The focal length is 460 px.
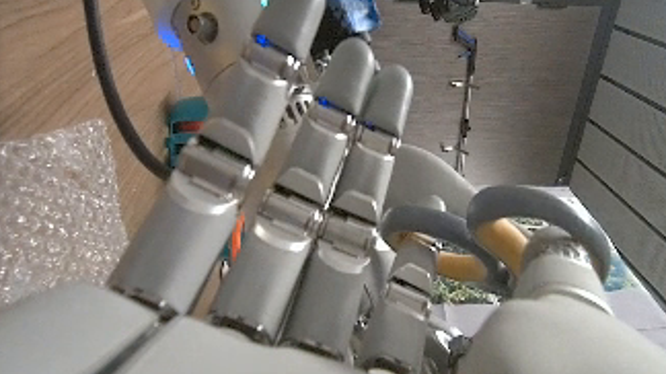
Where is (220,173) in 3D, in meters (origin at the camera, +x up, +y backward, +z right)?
(0.002, -0.098, -0.023)

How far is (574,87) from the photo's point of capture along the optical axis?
2.096 metres

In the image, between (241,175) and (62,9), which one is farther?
(62,9)

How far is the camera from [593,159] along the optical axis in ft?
6.880

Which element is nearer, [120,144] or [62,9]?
[62,9]

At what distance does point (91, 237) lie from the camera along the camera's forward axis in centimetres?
35.8

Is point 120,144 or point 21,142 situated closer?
point 21,142

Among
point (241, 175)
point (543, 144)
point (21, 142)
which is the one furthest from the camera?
point (543, 144)

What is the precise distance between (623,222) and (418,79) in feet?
3.511

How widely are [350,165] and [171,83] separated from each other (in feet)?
1.860

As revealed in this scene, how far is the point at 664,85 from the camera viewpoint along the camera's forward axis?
167.8cm

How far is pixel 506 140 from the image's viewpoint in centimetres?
219.3

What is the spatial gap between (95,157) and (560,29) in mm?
2094

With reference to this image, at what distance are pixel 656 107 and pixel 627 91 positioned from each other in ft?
0.598

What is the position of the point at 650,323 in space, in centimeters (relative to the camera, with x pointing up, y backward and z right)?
(-21.9, -72.7, 55.4)

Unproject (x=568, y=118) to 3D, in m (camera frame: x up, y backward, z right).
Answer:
(0.304, -2.156, 1.144)

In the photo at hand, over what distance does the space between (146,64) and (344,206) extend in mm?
490

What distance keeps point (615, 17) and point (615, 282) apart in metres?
1.589

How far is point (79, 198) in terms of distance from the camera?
1.155ft

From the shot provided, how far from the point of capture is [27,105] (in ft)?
1.043

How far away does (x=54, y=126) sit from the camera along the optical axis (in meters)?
0.348

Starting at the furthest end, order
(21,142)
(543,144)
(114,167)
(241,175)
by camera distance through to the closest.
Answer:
(543,144) → (114,167) → (21,142) → (241,175)

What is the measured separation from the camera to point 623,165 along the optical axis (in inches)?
74.13
